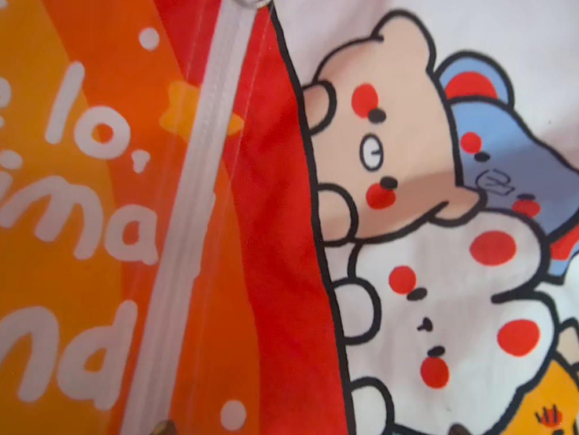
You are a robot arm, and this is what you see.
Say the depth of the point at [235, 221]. roughly 15.4 centimetres
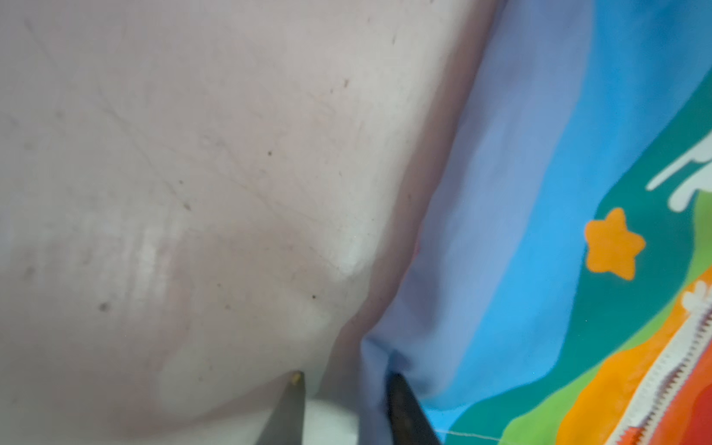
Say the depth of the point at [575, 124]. roughly 9.0 centimetres
